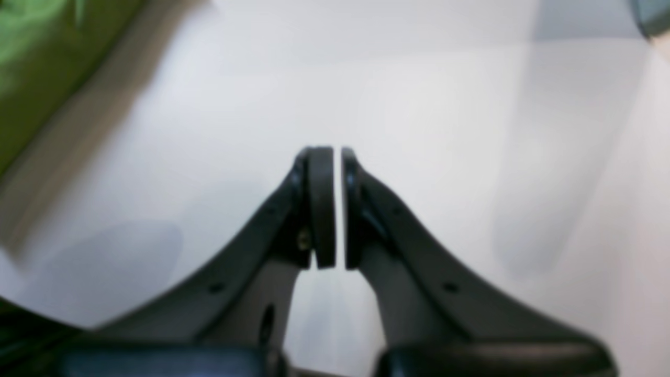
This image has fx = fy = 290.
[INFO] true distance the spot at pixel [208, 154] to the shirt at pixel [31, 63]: 4.0 in
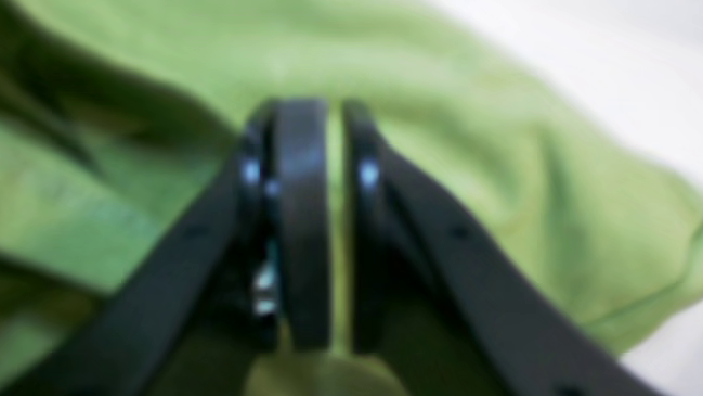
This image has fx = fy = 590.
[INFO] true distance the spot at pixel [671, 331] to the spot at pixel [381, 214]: 6.7 in
